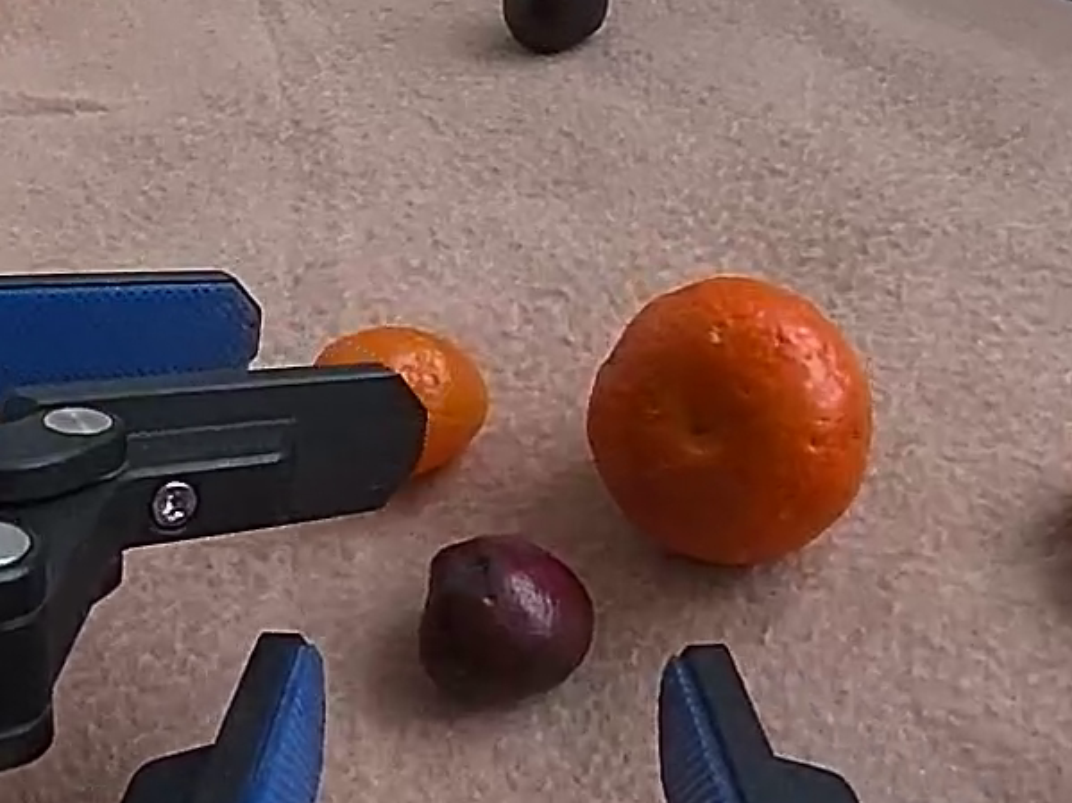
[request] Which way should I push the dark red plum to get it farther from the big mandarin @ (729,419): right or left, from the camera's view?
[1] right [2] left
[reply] 2
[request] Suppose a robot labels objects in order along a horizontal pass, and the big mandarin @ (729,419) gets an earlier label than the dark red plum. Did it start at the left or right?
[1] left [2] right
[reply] 2
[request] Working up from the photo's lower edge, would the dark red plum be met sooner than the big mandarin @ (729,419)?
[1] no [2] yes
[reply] 2
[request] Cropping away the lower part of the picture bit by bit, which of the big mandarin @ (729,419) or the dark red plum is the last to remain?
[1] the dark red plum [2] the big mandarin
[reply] 2
